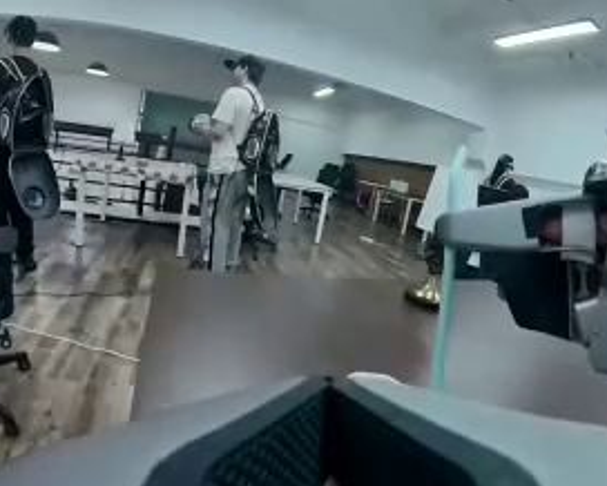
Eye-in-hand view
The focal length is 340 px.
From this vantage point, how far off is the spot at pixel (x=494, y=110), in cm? 448.9 centimeters.
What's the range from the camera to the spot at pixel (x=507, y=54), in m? 4.010 meters.
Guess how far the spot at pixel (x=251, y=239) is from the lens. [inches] 149.8 inches.
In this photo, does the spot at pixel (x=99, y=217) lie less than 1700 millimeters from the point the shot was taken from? No.
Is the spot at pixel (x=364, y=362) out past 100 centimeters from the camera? No.
